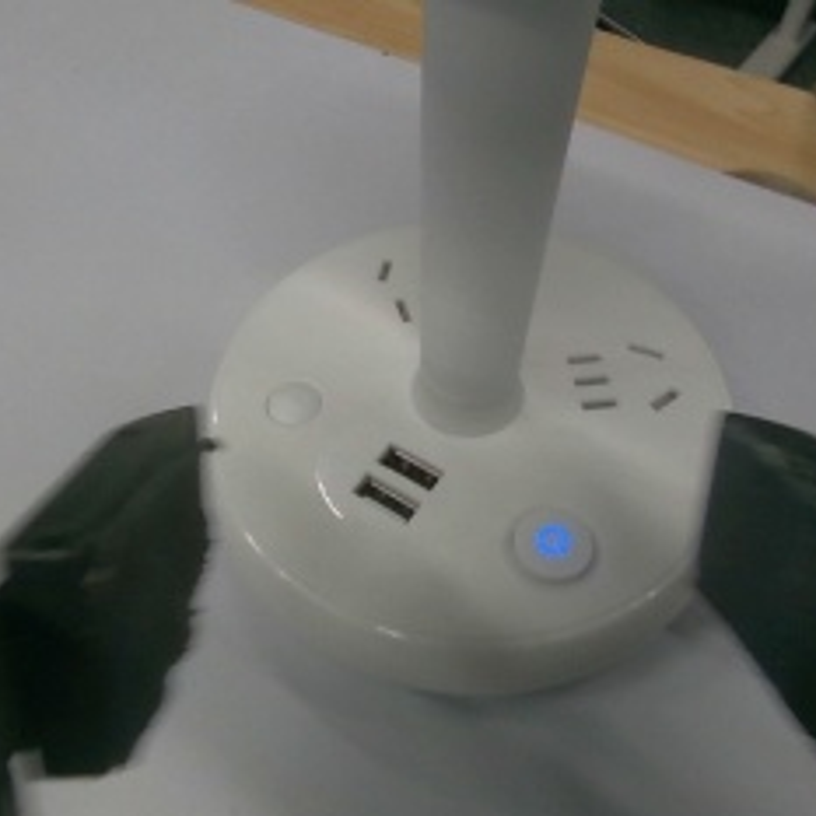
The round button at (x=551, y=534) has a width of 15 mm.
